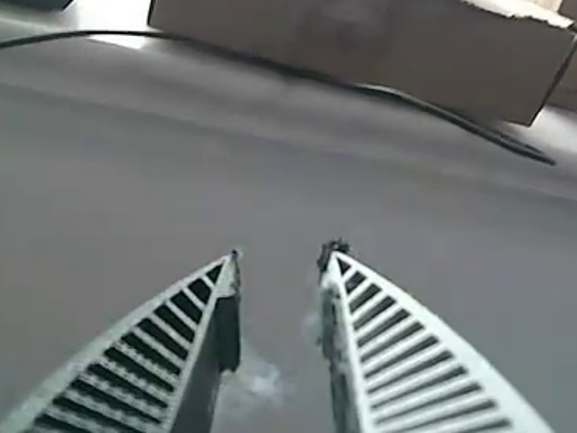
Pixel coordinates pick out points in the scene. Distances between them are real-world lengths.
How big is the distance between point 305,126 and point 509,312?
7.54 inches

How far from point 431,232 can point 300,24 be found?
162 mm

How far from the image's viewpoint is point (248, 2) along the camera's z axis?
0.895ft

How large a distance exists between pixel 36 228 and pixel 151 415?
28.2 cm

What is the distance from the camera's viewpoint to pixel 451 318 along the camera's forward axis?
16.83 inches

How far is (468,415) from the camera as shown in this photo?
8.9 centimetres

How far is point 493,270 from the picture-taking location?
0.416m

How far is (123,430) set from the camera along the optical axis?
88 mm

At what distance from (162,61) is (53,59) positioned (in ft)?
0.149

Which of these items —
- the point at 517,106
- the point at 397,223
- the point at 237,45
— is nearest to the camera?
the point at 237,45

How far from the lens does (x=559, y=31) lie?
0.960 feet

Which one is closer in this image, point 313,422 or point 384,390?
point 384,390

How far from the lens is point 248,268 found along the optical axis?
1.260ft

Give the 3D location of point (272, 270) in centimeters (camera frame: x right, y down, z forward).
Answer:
(-0.9, 2.9, 38.8)

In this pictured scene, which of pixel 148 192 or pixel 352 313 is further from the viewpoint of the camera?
pixel 148 192

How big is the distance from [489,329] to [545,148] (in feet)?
0.430

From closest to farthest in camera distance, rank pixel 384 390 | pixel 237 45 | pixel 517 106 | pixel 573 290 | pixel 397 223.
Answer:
pixel 384 390
pixel 237 45
pixel 517 106
pixel 397 223
pixel 573 290

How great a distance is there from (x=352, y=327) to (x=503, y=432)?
28 millimetres

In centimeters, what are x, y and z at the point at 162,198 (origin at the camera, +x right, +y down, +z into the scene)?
(-6.4, -0.9, 35.5)

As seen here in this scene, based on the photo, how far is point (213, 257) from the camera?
37.7cm

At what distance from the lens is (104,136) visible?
33.3 cm

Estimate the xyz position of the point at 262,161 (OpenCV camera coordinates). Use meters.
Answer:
(-0.013, -0.028, 0.355)

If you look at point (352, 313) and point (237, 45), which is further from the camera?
point (237, 45)
